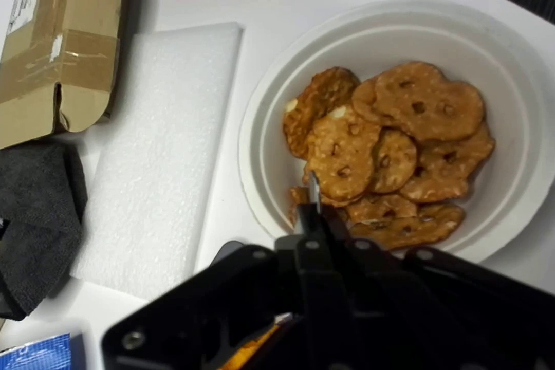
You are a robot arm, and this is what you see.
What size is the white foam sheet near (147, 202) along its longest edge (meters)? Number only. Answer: 0.233
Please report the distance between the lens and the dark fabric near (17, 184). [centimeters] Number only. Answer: 32.7
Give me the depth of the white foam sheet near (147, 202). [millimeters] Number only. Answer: 305
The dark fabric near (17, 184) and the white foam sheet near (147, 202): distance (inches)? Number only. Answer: 4.8
